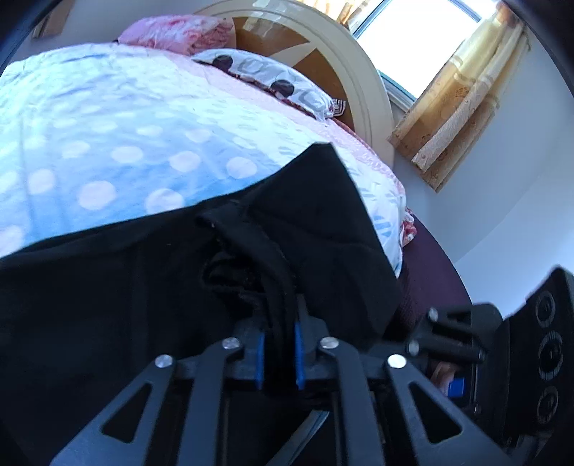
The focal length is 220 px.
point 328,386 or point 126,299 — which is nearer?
point 328,386

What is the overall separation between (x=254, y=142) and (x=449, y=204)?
1077 mm

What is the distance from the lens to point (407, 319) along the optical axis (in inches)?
8.79

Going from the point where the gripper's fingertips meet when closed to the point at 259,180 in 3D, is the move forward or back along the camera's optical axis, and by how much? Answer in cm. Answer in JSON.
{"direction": "forward", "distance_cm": 7.4}

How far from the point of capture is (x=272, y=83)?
608mm

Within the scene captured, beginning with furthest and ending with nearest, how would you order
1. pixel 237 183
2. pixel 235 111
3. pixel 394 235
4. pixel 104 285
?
pixel 235 111
pixel 394 235
pixel 237 183
pixel 104 285

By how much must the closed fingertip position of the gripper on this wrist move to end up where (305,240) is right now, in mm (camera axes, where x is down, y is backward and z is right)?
(-38, -3, 15)

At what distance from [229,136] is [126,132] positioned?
12.6cm

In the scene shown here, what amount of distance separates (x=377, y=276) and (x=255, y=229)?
0.270 ft

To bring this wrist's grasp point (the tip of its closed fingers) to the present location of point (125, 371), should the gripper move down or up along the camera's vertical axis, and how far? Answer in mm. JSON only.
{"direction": "down", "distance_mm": 26}

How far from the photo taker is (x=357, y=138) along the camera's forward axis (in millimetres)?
778

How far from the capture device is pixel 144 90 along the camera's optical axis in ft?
0.834

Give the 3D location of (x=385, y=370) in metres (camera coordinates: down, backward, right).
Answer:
(0.046, -0.064, 0.038)

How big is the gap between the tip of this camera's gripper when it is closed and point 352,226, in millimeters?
65

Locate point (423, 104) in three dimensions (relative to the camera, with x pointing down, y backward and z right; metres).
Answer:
(-0.598, -0.643, 0.607)

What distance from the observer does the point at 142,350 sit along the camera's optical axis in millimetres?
84

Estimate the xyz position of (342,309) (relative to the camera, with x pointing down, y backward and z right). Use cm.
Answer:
(3.8, -12.3, 3.6)

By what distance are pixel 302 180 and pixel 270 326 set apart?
92 millimetres

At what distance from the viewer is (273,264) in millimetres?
116

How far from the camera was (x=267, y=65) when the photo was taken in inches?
23.32

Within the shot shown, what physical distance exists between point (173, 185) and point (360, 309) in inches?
6.50

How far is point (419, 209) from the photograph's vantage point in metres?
0.944

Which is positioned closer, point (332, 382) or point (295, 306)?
point (332, 382)

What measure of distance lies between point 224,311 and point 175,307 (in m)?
0.029

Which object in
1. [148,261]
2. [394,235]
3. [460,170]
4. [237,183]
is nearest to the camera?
[148,261]

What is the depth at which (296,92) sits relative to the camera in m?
0.610

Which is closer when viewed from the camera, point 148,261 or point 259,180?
point 148,261
